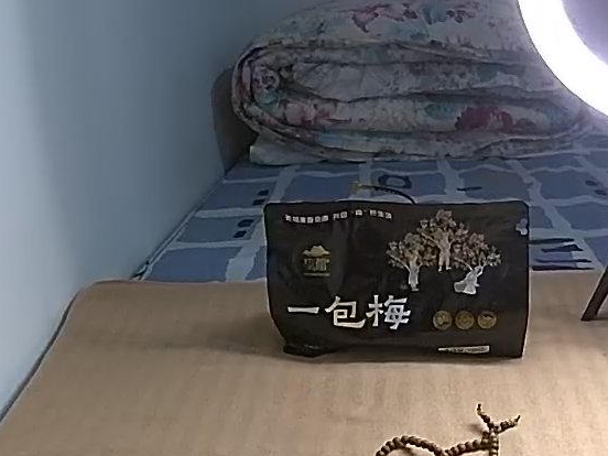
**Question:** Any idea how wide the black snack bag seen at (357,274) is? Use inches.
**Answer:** 5.0 inches

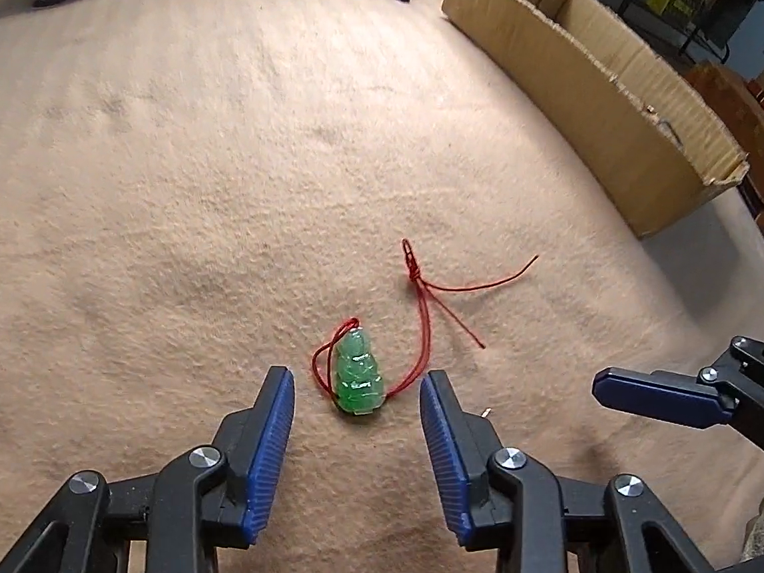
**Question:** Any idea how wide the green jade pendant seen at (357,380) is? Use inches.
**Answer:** 0.6 inches

